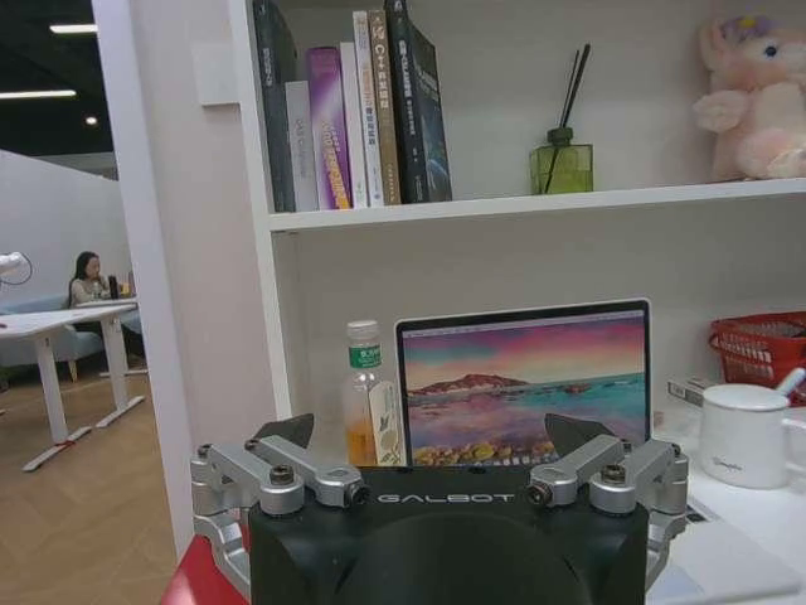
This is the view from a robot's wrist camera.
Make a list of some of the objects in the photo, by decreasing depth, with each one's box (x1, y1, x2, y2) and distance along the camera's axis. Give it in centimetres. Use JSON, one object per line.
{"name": "blue sofa", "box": [0, 294, 103, 379], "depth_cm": 455.3}
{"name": "white table", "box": [0, 304, 145, 471], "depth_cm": 274.0}
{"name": "small white box", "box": [667, 377, 719, 407], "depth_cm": 81.8}
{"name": "green glass diffuser bottle", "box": [530, 127, 593, 194], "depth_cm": 79.5}
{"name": "red plastic basket", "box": [710, 313, 806, 406], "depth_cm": 76.3}
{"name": "pink plush toy", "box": [694, 18, 806, 182], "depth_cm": 75.3}
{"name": "book", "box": [385, 0, 452, 203], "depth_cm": 63.2}
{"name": "book", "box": [285, 81, 319, 212], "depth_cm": 62.8}
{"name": "plastic bottle", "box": [343, 320, 399, 466], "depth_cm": 61.9}
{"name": "book", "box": [353, 11, 384, 207], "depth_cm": 61.6}
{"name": "book", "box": [340, 43, 369, 208], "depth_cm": 61.5}
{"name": "book", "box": [306, 47, 351, 209], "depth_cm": 61.2}
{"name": "book", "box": [369, 10, 400, 205], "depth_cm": 60.9}
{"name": "book", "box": [252, 0, 297, 212], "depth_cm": 59.8}
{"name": "laptop", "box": [395, 300, 801, 605], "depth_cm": 56.7}
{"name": "white mug", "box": [699, 384, 806, 489], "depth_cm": 54.3}
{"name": "white table", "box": [654, 397, 806, 605], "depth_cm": 49.3}

